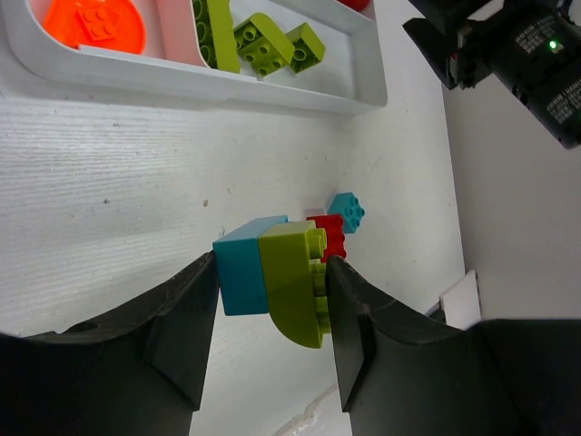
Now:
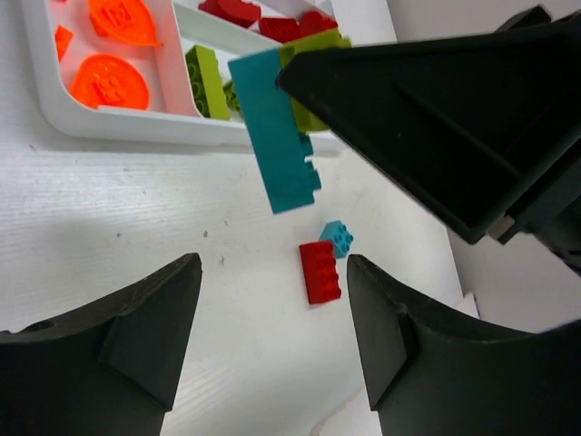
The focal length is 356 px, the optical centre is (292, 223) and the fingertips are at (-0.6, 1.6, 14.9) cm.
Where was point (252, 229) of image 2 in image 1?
[258, 199]
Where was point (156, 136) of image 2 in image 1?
[153, 87]
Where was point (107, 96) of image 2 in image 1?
[93, 32]
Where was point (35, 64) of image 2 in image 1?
out of view
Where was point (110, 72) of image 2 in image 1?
[96, 1]
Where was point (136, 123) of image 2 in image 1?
[129, 69]
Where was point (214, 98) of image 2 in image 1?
[223, 44]
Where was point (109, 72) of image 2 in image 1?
[95, 1]
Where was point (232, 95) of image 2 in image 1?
[244, 42]
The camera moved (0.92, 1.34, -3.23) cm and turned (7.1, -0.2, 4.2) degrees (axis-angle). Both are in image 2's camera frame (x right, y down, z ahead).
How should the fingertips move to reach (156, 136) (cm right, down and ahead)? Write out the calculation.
In image 1: (153, 87)
Lens distortion: small, but the shift is too small to rely on once the turn is undone
Depth ≈ 26.5 cm
Right of the camera = (x − centre x) × depth / focal length = (156 − 292) × 26.5 / 356 = -10.1 cm
Down from the camera = (y − centre y) × depth / focal length = (136 − 223) × 26.5 / 356 = -6.5 cm
From the fingertips = (right, down, depth) − fingertips = (-10.1, -6.5, 26.5) − (-0.6, 1.6, 14.9) = (-9.5, -8.1, 11.6) cm
Between the fingers? no
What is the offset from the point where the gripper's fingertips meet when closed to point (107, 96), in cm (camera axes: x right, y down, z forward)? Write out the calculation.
In image 1: (93, 32)
Lens distortion: small
Without the rotation = (93, 32) rotated by (-7.1, 0.2, -4.2) degrees = (94, 100)
Parallax in x = 94 − 107 = -13 px
Pixels from centre = 94 − 292 = -198 px
Depth = (focal length × move right − pixels from centre × move ahead) / parallax = (356 × 0.92 − (-198) × (-3.23)) / (-13) = (327.52 − 639.54) / (-13) = -312.02 / (-13) = 24.0 cm
Right of the camera = (x − centre x) × depth / focal length = (107 − 292) × 24.0 / 356 = -12.5 cm
Down from the camera = (y − centre y) × depth / focal length = (96 − 223) × 24.0 / 356 = -8.6 cm
From the fingertips = (right, down, depth) − fingertips = (-12.5, -8.6, 24.0) − (-0.6, 1.6, 14.9) = (-11.9, -10.2, 9.1) cm
Between the fingers? no
